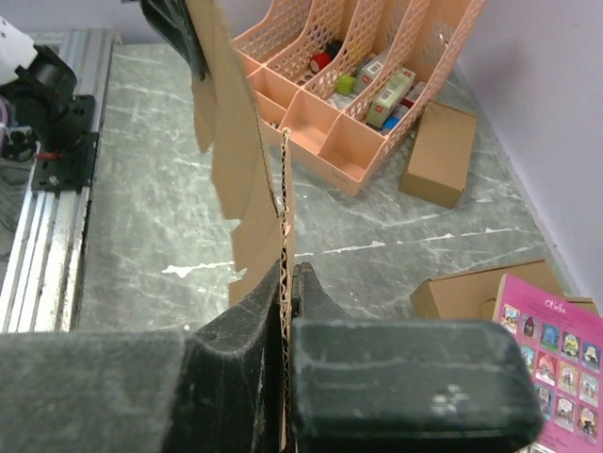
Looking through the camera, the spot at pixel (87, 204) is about 555 mm away.
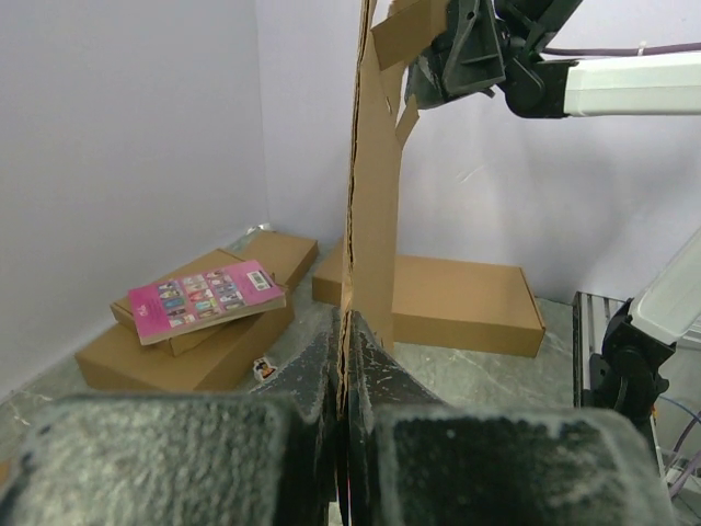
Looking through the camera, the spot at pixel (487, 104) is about 752 mm away.
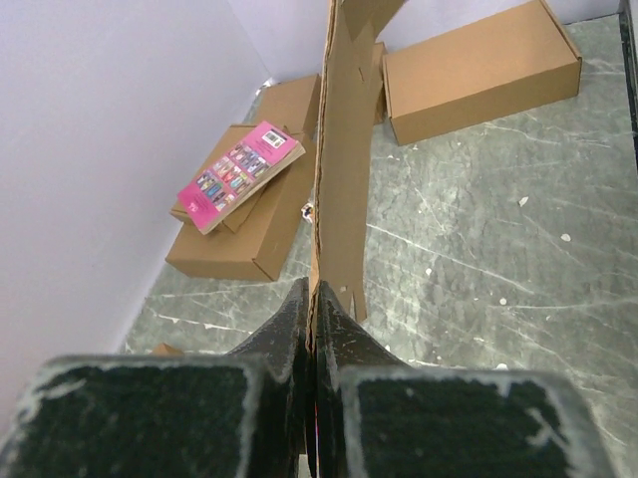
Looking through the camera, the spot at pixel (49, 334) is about 575 mm away.
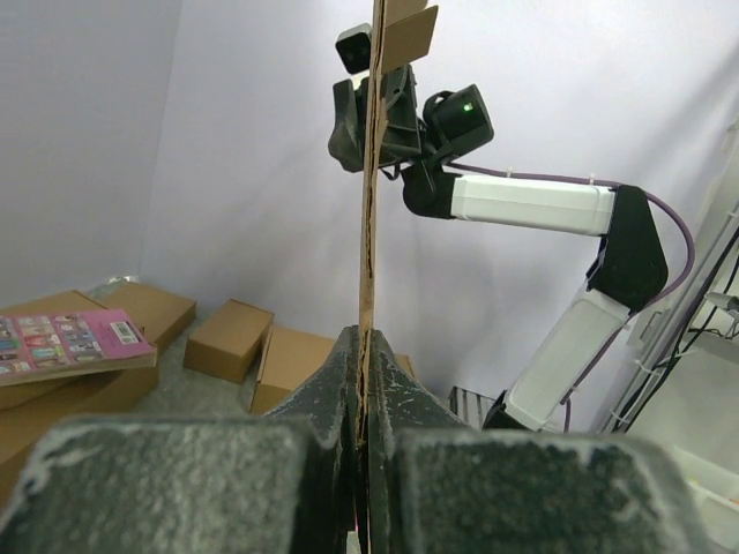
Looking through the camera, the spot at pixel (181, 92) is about 850 mm away.
